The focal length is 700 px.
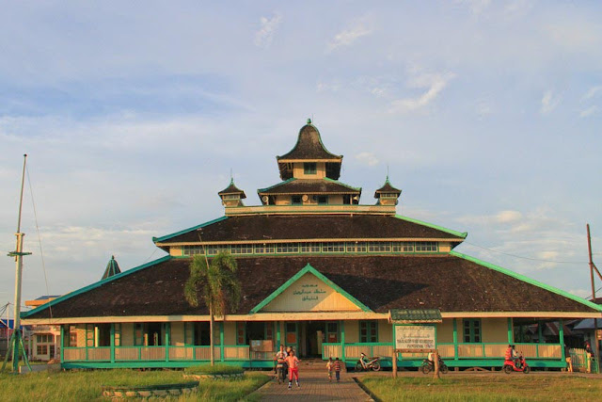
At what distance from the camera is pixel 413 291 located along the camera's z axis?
120 feet

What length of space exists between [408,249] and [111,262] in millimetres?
24785

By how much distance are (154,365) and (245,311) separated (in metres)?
5.56

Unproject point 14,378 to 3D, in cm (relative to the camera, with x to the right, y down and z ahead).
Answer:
(-1155, 717, 2802)

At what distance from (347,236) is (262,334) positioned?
8111mm

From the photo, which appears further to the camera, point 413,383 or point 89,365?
point 89,365

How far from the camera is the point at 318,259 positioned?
40.9 meters

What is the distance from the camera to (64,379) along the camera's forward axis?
26.4 meters

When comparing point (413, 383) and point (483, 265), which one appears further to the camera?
point (483, 265)

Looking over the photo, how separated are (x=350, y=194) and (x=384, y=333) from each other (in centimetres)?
1262

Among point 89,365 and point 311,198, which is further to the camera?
point 311,198

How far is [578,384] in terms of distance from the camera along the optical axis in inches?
1013

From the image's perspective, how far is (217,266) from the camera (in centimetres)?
3216

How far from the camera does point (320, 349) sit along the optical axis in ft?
126

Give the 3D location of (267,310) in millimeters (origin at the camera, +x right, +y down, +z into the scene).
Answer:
(-1695, 5539, 35281)

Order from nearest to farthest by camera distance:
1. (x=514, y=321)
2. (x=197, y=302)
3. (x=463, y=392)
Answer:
(x=463, y=392) → (x=197, y=302) → (x=514, y=321)

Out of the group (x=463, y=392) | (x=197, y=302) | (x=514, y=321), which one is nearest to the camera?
(x=463, y=392)

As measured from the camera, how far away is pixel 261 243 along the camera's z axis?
137 feet

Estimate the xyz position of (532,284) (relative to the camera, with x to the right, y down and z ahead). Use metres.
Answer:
(12.52, 4.52, 37.53)

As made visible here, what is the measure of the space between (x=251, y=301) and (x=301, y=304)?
2.56 m

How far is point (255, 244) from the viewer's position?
42.0 metres

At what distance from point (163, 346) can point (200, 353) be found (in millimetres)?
1963

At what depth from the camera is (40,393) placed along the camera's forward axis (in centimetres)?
2083
